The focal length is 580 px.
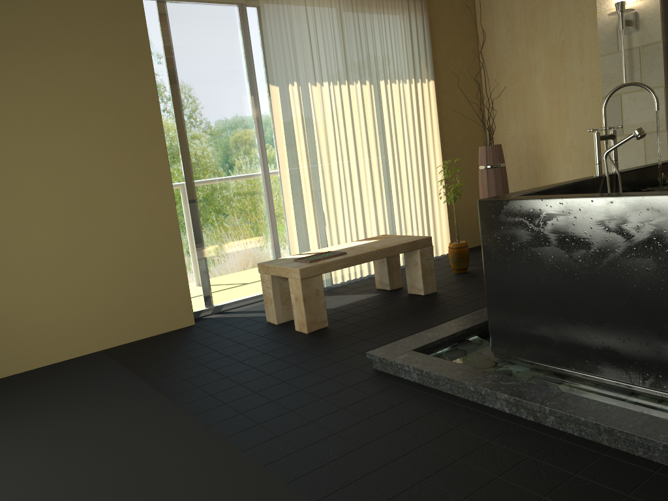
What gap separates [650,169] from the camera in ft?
10.7

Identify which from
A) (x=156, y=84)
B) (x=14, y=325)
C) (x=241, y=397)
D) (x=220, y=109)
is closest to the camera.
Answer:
(x=241, y=397)

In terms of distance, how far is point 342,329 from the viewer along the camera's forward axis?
137 inches

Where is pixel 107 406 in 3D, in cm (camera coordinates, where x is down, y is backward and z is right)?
(77, -271, -106)

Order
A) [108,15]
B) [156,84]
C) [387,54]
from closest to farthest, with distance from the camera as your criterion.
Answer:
[108,15], [156,84], [387,54]

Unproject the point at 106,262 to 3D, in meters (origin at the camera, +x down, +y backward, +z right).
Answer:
(0.13, -3.69, -1.45)

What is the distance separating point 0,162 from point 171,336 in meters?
1.45

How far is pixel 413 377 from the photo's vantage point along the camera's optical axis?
2543 millimetres

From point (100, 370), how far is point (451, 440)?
2147 mm

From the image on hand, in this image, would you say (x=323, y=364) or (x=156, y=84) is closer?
(x=323, y=364)

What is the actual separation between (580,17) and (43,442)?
486 cm

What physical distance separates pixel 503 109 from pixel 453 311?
2.78m

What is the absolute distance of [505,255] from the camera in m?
2.49

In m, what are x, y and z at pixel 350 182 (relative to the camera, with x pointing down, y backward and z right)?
(-0.48, -4.77, 0.14)

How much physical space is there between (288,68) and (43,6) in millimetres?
1675

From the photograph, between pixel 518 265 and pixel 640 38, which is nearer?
pixel 518 265

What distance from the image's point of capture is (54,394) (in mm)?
2966

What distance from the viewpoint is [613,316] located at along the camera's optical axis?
2.14m

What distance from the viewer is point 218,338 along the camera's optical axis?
11.8ft

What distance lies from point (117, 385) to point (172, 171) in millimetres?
1668

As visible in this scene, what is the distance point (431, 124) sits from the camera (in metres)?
5.29

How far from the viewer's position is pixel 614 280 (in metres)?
2.11

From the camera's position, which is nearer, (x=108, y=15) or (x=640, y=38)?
(x=108, y=15)
